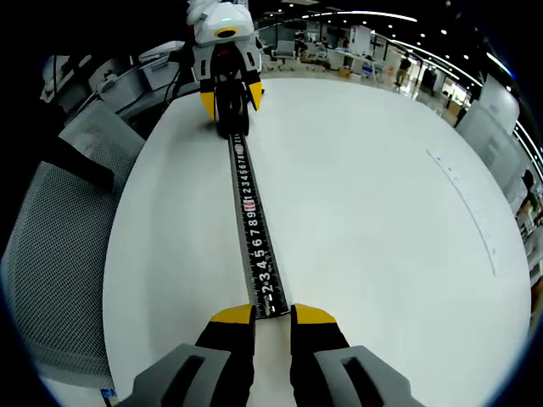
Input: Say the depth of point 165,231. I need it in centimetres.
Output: 16.3 cm
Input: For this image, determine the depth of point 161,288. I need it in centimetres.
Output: 13.3 cm
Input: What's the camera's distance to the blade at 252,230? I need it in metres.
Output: 0.155 m
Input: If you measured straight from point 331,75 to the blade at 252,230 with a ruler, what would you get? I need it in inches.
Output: 155.0 in
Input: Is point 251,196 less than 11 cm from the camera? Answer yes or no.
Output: no
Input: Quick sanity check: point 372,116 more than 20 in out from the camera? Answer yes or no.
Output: no
